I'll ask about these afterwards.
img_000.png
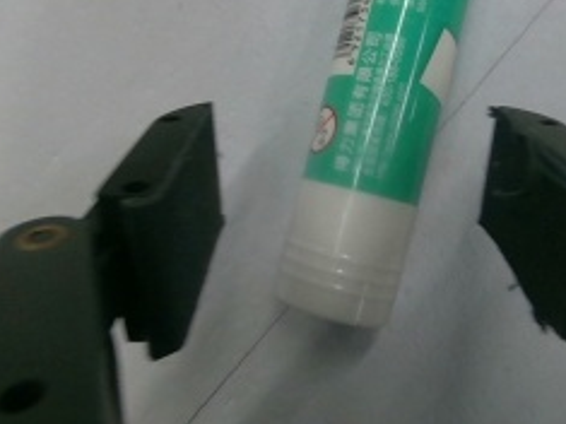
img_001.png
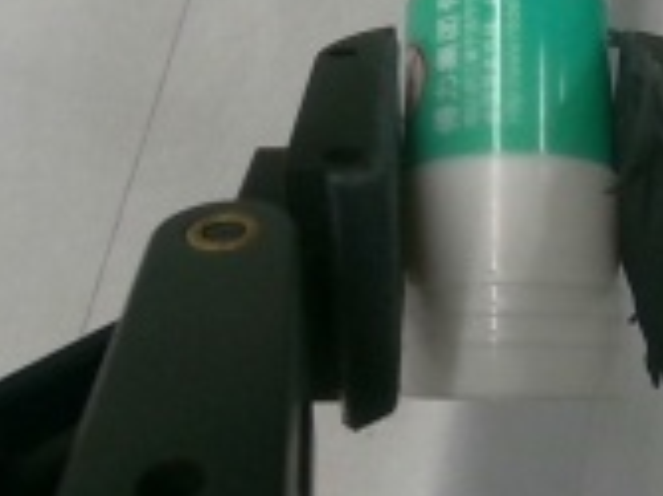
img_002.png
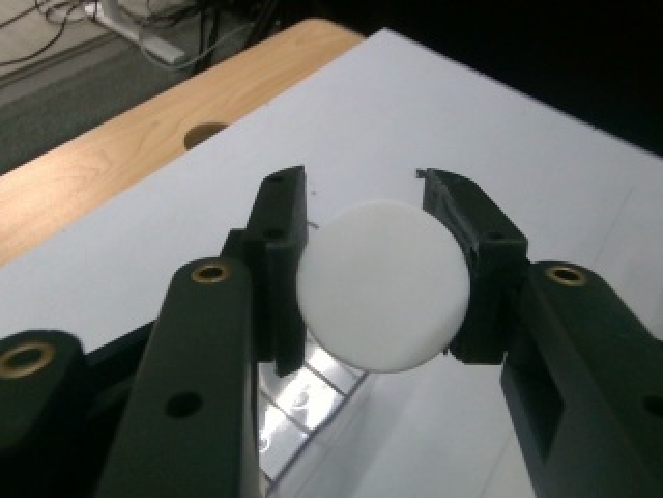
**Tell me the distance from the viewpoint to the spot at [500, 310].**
The estimated depth of the spot at [500, 310] from the camera is 88 mm.

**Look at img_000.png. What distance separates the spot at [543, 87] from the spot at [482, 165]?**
Taking depth into account, the spot at [543, 87] and the spot at [482, 165] are 22 mm apart.

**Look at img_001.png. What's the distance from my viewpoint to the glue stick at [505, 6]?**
The glue stick at [505, 6] lies at roughly 85 mm from the camera.

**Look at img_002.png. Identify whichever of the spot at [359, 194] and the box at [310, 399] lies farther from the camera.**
Between the spot at [359, 194] and the box at [310, 399], the object deeper in the scene is the spot at [359, 194].

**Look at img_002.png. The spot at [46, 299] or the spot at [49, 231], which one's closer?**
Checking the spot at [49, 231] against the spot at [46, 299], the one with less depth is the spot at [46, 299].

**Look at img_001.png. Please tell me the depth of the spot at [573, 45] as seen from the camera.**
The camera sees the spot at [573, 45] at a depth of 85 mm.

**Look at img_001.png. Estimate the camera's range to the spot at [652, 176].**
The distance from the camera to the spot at [652, 176] is 82 mm.

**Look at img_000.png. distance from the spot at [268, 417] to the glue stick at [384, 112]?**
The real-world distance between the spot at [268, 417] and the glue stick at [384, 112] is approximately 75 mm.

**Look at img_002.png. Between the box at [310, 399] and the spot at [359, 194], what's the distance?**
The Euclidean distance from the box at [310, 399] to the spot at [359, 194] measures 164 mm.

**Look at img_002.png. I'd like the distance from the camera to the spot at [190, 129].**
The camera sees the spot at [190, 129] at a depth of 401 mm.

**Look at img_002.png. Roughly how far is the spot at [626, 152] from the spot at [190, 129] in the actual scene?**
A string stretched from the spot at [626, 152] to the spot at [190, 129] would measure 402 mm.

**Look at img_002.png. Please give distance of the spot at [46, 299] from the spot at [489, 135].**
The direct distance between the spot at [46, 299] and the spot at [489, 135] works out to 370 mm.

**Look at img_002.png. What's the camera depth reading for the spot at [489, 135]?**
From the lens, the spot at [489, 135] is about 409 mm away.

